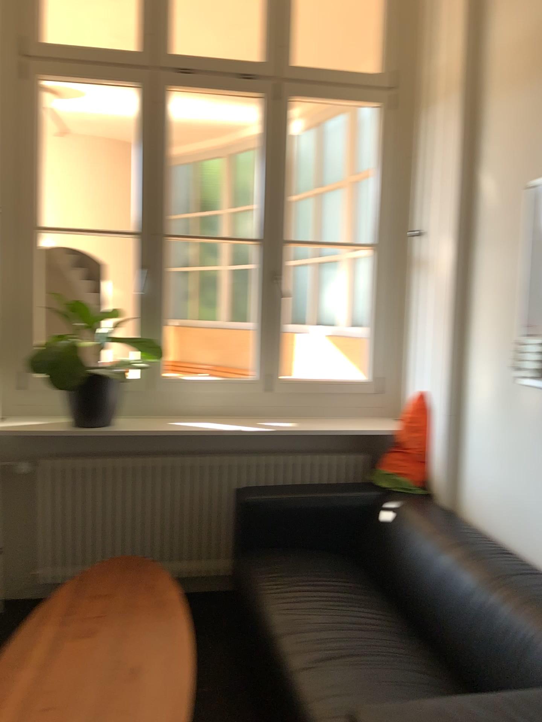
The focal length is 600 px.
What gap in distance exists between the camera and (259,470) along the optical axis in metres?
3.05

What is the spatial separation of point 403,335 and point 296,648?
182 centimetres

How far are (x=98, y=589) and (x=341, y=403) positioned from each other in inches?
62.0

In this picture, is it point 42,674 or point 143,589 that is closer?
point 42,674

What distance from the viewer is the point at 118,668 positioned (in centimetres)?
174

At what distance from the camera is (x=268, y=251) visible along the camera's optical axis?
10.1ft

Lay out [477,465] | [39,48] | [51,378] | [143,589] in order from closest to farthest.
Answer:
[143,589]
[477,465]
[51,378]
[39,48]

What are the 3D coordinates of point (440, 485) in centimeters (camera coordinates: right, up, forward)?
(76, -57, 271)

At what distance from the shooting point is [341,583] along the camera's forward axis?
7.50 feet

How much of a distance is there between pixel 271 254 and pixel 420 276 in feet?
2.50

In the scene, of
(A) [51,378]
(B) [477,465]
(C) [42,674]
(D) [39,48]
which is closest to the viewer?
(C) [42,674]

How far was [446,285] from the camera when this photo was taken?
2.69 meters

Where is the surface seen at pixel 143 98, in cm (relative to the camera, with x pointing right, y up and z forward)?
(-64, 130, 300)

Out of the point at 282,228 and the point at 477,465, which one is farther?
the point at 282,228

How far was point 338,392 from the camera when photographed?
3291 mm

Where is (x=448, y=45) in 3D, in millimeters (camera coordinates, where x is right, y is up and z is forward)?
(785, 1395, 2672)

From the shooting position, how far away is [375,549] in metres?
2.54

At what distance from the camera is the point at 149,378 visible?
3033 millimetres

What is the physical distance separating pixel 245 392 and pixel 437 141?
155 centimetres

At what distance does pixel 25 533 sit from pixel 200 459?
34.5 inches

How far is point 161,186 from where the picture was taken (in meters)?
3.04

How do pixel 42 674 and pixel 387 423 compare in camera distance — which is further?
pixel 387 423

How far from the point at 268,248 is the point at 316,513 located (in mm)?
1341
